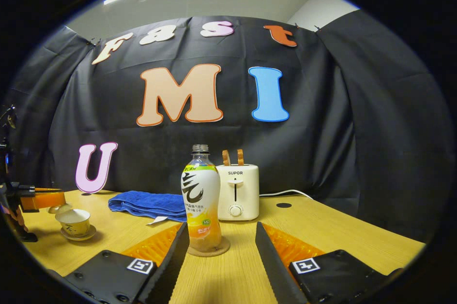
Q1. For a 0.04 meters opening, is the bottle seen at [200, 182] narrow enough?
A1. No.

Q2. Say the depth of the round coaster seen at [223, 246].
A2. 26.2 centimeters.

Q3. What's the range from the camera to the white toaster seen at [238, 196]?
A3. 39.1 centimeters.

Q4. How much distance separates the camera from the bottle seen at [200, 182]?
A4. 22.6 centimeters.

